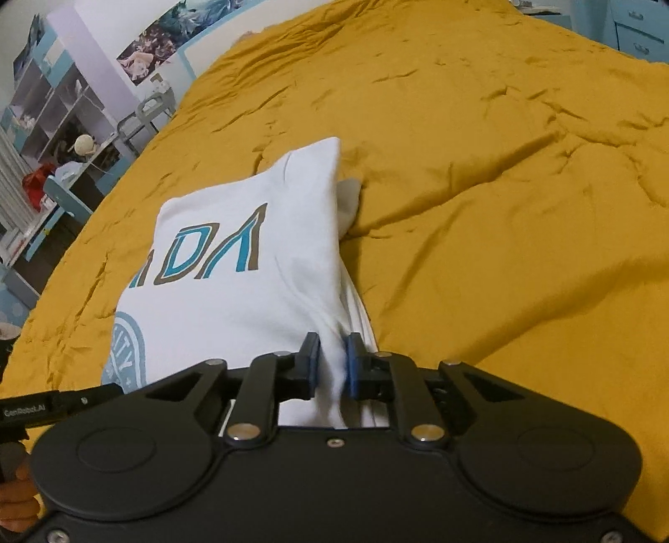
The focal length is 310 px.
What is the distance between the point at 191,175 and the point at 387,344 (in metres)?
0.53

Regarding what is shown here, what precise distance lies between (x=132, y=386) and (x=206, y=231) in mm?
166

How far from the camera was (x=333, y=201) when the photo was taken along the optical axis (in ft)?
0.70

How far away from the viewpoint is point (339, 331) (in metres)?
0.15

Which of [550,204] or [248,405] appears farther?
[550,204]

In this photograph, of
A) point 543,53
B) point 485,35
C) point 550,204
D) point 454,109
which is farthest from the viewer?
point 485,35

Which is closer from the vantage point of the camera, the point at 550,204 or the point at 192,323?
the point at 550,204

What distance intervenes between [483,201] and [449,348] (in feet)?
0.36

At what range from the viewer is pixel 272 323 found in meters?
0.17

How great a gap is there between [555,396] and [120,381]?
0.28 metres

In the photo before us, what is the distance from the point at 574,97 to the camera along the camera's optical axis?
0.22 meters

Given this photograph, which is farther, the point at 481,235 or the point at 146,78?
the point at 146,78

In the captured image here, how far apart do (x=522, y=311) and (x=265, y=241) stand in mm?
171

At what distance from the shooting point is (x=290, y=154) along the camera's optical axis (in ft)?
0.94

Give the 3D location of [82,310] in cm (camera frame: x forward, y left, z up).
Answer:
(38.4, 42.6, -6.8)

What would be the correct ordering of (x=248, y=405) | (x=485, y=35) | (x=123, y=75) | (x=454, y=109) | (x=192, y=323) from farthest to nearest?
1. (x=123, y=75)
2. (x=485, y=35)
3. (x=454, y=109)
4. (x=192, y=323)
5. (x=248, y=405)

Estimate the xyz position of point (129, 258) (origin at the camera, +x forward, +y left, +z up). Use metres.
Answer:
(0.407, 0.327, 0.018)

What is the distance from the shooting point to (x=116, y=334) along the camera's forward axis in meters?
0.23

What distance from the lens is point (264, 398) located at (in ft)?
0.23

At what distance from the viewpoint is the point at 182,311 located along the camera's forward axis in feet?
0.69

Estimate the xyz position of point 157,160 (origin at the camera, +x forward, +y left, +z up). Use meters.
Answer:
(0.812, 0.567, 0.346)

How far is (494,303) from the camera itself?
0.448ft
